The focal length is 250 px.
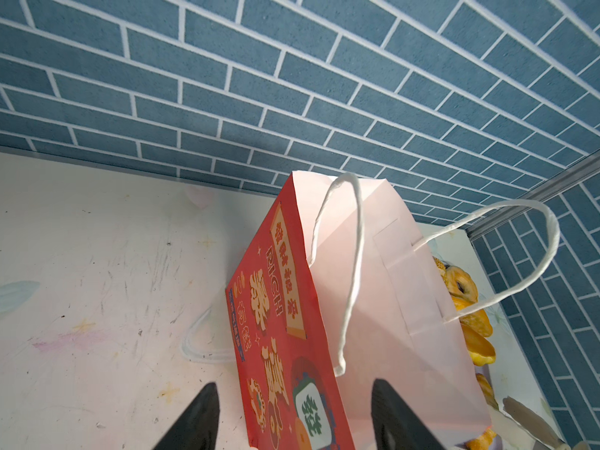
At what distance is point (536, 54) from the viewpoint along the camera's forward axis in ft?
1.34

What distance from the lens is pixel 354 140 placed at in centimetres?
48.6

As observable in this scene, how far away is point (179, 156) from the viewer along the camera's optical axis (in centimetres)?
46.1

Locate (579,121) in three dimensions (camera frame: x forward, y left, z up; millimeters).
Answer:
(537, -557, 192)

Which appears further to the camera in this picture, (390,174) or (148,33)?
(390,174)

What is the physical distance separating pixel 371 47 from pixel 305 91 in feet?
0.33

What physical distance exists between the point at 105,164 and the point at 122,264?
0.625 ft

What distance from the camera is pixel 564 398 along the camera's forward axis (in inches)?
24.31

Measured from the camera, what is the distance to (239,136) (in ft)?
1.45

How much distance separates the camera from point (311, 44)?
0.34 metres

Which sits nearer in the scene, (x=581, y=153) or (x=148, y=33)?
(x=148, y=33)

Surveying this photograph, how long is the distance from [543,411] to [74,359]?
0.95m

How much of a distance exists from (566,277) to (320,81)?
0.78 metres

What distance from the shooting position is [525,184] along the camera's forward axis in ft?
2.29

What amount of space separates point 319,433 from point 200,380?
254 mm

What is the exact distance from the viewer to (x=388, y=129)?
478mm

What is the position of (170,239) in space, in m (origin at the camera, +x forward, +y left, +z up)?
(0.419, 0.219, -0.025)

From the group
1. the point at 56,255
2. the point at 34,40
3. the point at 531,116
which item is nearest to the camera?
the point at 34,40

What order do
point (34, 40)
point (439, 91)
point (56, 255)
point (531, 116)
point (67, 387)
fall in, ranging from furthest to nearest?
point (531, 116) → point (439, 91) → point (56, 255) → point (34, 40) → point (67, 387)

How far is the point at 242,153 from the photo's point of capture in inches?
18.63

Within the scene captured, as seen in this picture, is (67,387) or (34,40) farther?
(34,40)

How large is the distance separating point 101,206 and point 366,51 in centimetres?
45.4

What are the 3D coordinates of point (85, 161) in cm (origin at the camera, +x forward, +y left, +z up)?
(43.7, 37.0, 10.2)
